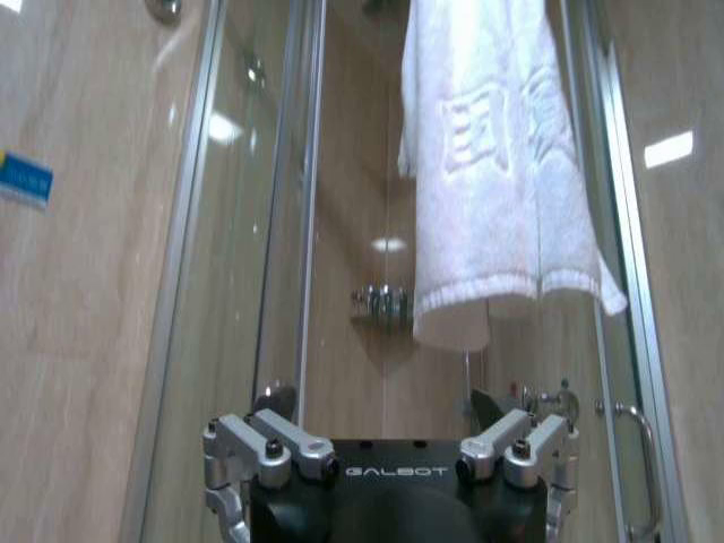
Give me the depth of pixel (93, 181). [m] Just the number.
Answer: 0.78
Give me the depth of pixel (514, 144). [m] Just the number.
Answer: 0.44
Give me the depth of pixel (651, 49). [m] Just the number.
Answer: 1.06
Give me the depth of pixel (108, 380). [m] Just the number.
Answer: 0.75
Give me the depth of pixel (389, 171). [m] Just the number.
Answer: 1.64
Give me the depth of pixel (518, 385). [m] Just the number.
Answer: 1.14
